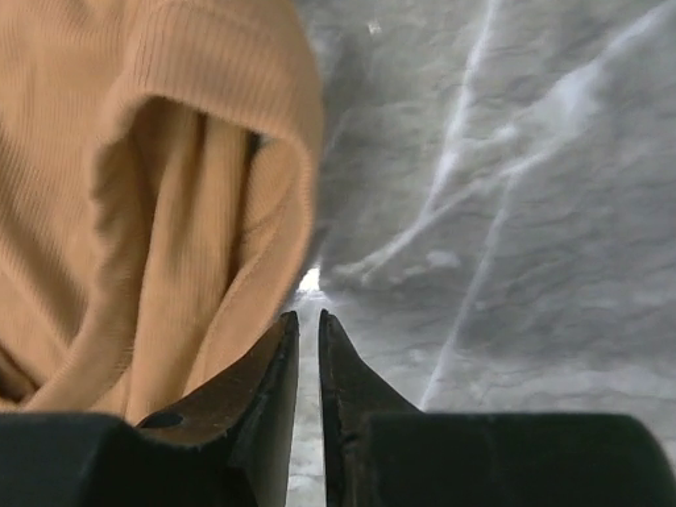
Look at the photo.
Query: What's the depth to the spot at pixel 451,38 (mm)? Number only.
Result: 138
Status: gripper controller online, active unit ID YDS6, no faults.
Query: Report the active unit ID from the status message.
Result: The active unit ID is YDS6.
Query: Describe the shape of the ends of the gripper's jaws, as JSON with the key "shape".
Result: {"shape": "pointed"}
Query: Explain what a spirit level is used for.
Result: A spirit level is used to check whether a surface is perfectly horizontal or vertical.
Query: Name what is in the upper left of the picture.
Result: tan ribbed fabric
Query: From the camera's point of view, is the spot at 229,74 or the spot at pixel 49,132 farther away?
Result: spot at pixel 49,132
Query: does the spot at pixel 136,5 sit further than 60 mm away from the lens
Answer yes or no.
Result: Yes.
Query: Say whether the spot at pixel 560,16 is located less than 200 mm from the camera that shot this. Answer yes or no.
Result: Yes.
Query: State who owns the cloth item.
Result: can't tell from the photo
